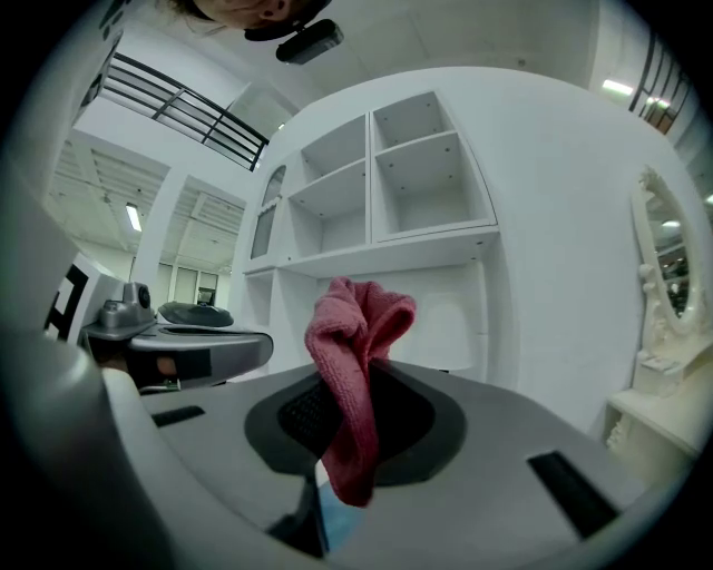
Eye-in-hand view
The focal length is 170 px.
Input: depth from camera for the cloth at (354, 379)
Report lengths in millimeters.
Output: 85
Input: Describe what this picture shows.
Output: A fisheye view from a gripper shows a crumpled reddish cloth held up in front of white shelving, with a white mirror on the right and a black railing up on the left.
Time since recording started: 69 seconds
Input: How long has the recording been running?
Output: The recording has been running for 69 seconds.
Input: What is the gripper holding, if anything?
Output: It is holding a reddish-pink cloth.
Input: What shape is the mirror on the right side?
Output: Oval
